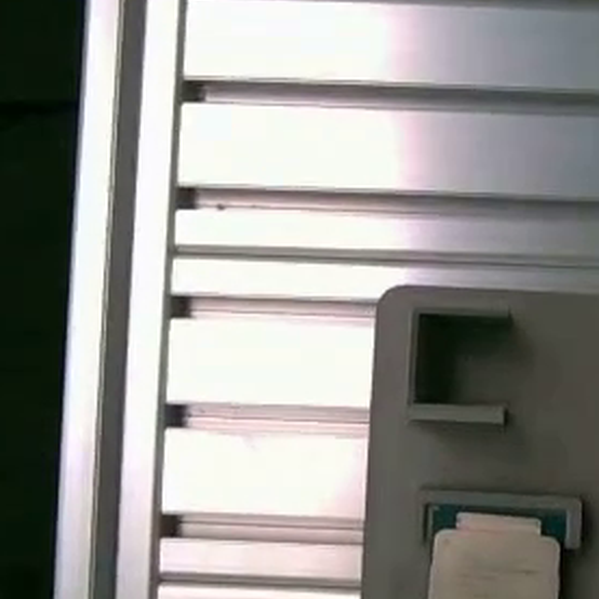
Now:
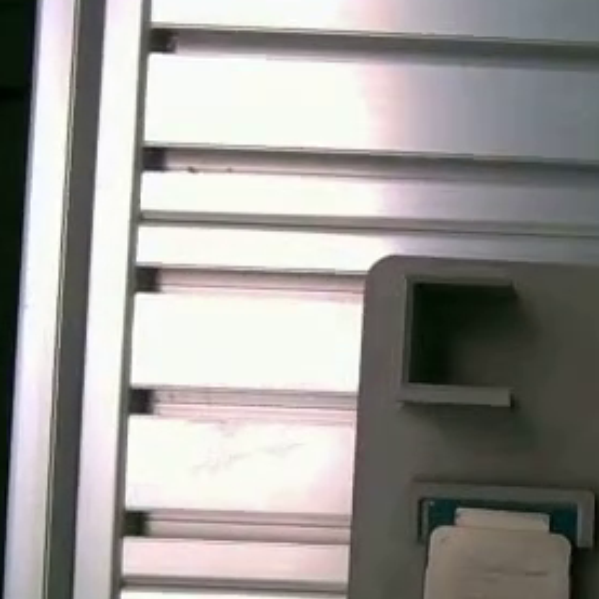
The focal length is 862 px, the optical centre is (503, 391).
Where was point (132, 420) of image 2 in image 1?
[168, 433]
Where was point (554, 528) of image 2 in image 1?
[545, 531]
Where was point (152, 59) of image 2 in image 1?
[185, 108]
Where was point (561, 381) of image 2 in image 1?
[553, 399]
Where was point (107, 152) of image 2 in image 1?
[144, 192]
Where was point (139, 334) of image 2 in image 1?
[174, 355]
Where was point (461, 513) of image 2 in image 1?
[462, 518]
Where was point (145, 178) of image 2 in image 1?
[179, 215]
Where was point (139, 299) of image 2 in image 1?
[174, 324]
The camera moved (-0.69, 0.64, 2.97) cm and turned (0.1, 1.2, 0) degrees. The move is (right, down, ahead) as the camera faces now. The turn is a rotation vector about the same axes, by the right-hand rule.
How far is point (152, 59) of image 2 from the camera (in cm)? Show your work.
In image 1: (185, 108)
Lens distortion: small
With the camera's turn undone = (185, 108) rotated by (-0.1, -1.2, 0) degrees = (165, 107)
Parallax in y = 107 - 59 = 48 px
Pixels from centre = 107 - 391 = -284 px
Depth = (focal length * move down - pixels from centre * move ahead) / parallax = (862 * 0.64 - (-284) * 2.97) / 48 = (551.68 - (-843.48)) / 48 = 1395.16 / 48 = 29.1 cm
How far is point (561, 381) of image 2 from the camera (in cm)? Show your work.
In image 1: (553, 399)
Lens distortion: small
With the camera's turn undone = (553, 399) rotated by (-0.1, -1.2, 0) degrees = (535, 400)
Parallax in x = 535 - 561 = -26 px
Pixels from centre = 535 - 503 = 32 px
Depth = (focal length * move right - pixels from centre * move ahead) / parallax = (862 * (-0.69) - 32 * 2.97) / (-26) = (-594.78 - 95.04) / (-26) = -689.82 / (-26) = 26.5 cm
